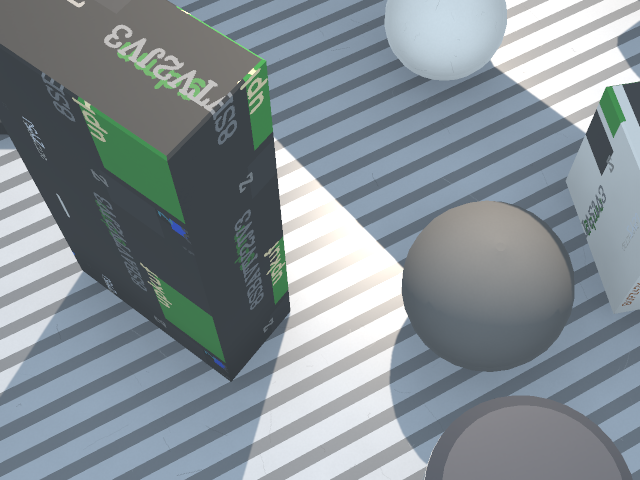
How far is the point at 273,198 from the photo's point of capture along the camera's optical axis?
306 mm

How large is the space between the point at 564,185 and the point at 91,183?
0.742 ft

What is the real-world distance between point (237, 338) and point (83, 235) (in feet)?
0.232

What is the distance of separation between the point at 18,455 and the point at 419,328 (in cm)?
16.7

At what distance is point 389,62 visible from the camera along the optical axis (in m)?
0.458

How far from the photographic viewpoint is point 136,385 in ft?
1.252

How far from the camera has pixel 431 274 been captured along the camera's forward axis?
342mm

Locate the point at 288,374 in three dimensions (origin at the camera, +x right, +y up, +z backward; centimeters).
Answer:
(-1.3, -5.6, -38.3)

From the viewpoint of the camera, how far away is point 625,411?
0.374m

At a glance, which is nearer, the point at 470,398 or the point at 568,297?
the point at 568,297

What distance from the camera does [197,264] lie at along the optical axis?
28.4 centimetres

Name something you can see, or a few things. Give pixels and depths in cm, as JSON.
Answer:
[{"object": "box", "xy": [153, 163], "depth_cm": 24.0}]

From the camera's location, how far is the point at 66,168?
298 mm

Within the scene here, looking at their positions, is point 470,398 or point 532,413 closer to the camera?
point 532,413

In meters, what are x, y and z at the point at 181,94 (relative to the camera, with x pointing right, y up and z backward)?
(-0.036, 0.038, -0.241)

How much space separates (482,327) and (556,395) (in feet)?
0.215

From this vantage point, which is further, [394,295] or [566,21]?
[566,21]

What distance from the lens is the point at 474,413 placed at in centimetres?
23.9
